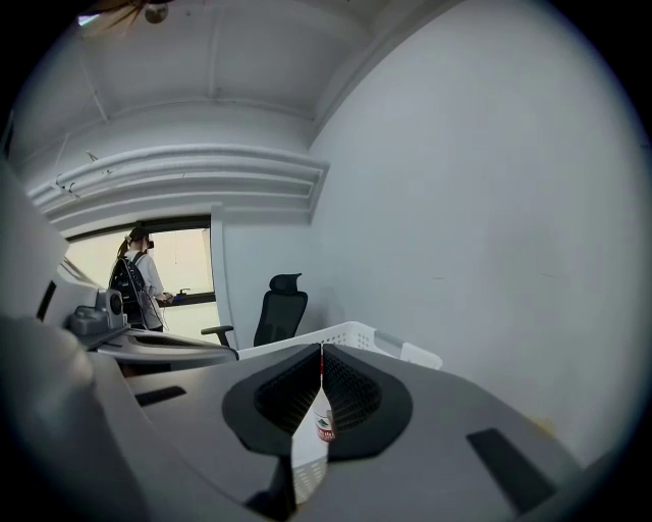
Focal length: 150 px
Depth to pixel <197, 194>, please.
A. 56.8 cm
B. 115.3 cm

B

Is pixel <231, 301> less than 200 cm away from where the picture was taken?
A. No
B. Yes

B

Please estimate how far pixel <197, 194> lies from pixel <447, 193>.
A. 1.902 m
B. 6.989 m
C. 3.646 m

A

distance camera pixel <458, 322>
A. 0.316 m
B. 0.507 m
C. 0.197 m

B

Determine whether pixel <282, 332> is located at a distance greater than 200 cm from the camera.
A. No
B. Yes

A

